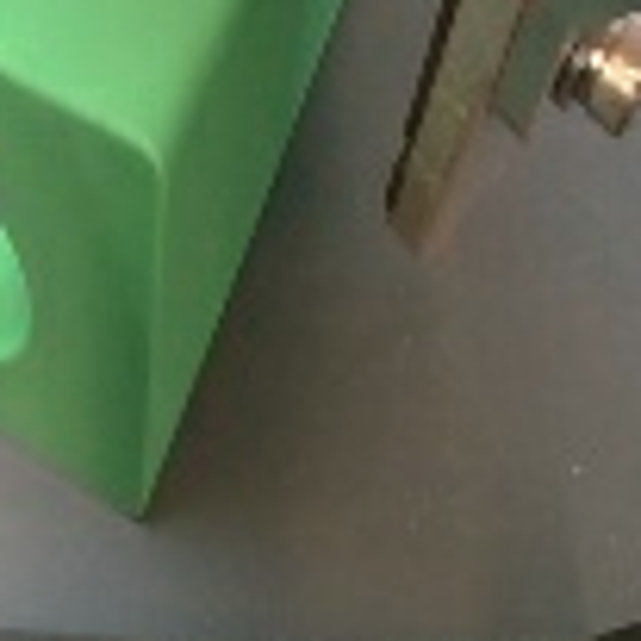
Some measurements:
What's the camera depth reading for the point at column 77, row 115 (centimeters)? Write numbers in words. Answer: nine centimetres
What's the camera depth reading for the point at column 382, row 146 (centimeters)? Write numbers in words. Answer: seventeen centimetres
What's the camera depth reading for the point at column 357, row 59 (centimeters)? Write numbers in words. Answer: eighteen centimetres
